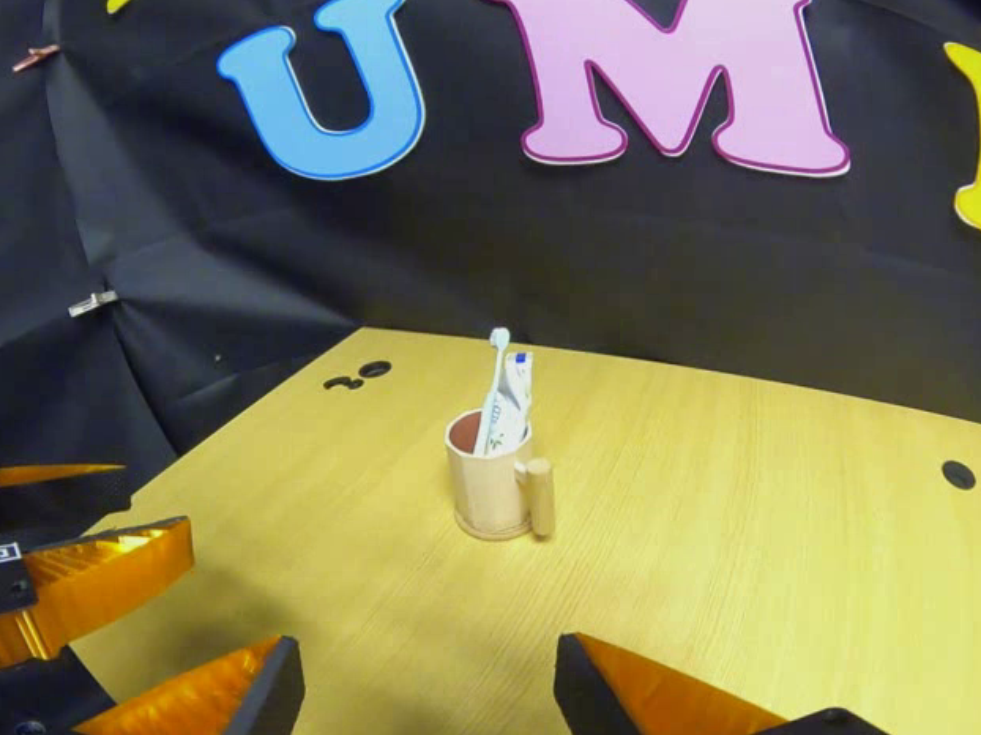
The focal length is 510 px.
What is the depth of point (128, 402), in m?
0.981
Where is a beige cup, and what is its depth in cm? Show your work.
Position in the image: (505, 480)
Opposite edges: (452, 477), (550, 470)
Size in the image = √((550 - 452)² + (477 - 470)²) = 98 px
Real size ≈ 8.6 cm
Depth = focal length · real size / size in the image = 510 · 8.6 / 98 = 44.8 cm
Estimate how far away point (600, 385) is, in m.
0.675
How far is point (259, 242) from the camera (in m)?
0.836
